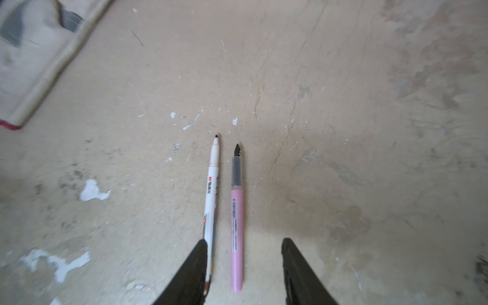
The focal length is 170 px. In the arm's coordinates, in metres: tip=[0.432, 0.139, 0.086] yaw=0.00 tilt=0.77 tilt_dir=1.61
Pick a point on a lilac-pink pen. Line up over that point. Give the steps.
Lilac-pink pen: pixel (236, 227)
Going straight down, the gripper lands at: (246, 233)
Gap right in the picture ≈ -0.009 m
Gap up in the picture ≈ 0.005 m
Picture right, in the arm's axes = (cos(yaw), sin(yaw)) = (cos(0.00), sin(0.00)) = (1.000, 0.000)
Picture up, in the arm's axes = (-sin(yaw), cos(yaw)) = (0.000, 1.000)
Move = gap right * picture right + gap up * picture up = -0.009 * (1.000, 0.000) + 0.005 * (0.000, 1.000) = (-0.009, 0.005) m
New position = tip + move = (0.432, 0.139) + (-0.009, 0.005) = (0.423, 0.144) m
Distance to move = sqrt((-0.009)^2 + 0.005^2) = 0.010 m
Lined up already (within 0.02 m)? 0.010 < 0.02, so yes
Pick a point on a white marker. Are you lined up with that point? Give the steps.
White marker: pixel (211, 195)
Going straight down, the gripper lands at: (246, 233)
Gap right in the picture ≈ -0.033 m
Gap up in the picture ≈ 0.031 m
Picture right, in the arm's axes = (cos(yaw), sin(yaw)) = (cos(0.00), sin(0.00)) = (1.000, 0.000)
Picture up, in the arm's axes = (-sin(yaw), cos(yaw)) = (0.000, 1.000)
Move = gap right * picture right + gap up * picture up = -0.033 * (1.000, 0.000) + 0.031 * (0.000, 1.000) = (-0.033, 0.031) m
New position = tip + move = (0.432, 0.139) + (-0.033, 0.031) = (0.399, 0.170) m
Distance to move = sqrt((-0.033)^2 + 0.031^2) = 0.045 m
Lined up (within 0.02 m)? 0.045 >= 0.02, so no
